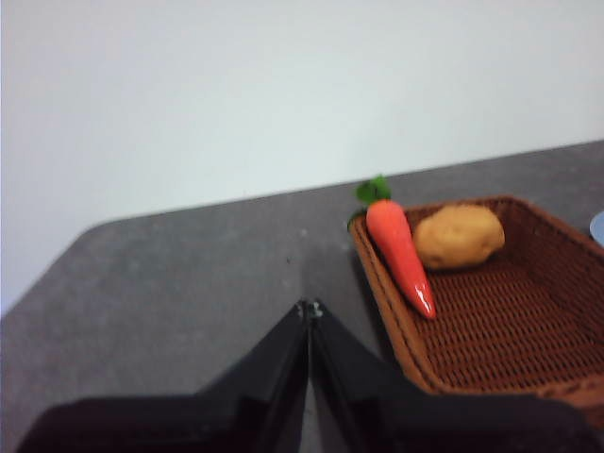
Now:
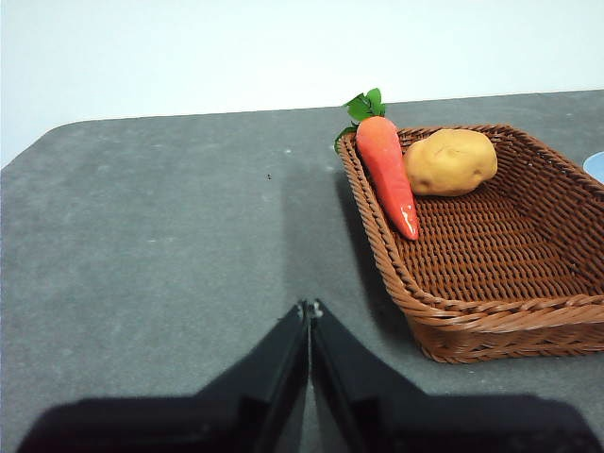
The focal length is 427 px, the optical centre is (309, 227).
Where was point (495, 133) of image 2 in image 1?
[499, 203]
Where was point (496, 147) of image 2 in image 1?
[501, 217]
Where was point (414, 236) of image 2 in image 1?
[431, 314]
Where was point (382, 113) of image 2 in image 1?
[388, 197]
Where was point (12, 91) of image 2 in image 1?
[49, 199]
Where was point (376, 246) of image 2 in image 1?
[392, 336]
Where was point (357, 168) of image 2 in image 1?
[369, 252]
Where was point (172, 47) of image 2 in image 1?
[191, 147]
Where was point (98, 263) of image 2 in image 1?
[133, 365]
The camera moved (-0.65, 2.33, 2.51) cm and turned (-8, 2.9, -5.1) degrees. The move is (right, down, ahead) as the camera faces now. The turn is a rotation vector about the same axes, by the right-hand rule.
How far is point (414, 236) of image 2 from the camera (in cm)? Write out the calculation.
Same point in image 1: (431, 314)
Lens distortion: small
With the camera's turn undone = (431, 314) rotated by (8, -2.9, 5.1) degrees = (400, 262)
Disparity in y = 262 - 236 = 26 px
Pixels from centre = 262 - 227 = 35 px
Depth = (focal length · move down - pixels from centre · move ahead) / disparity = (427 · 2.33 - 35 · 2.51) / 26 = (994.91 - 87.85) / 26 = 907.06 / 26 = 34.9 cm
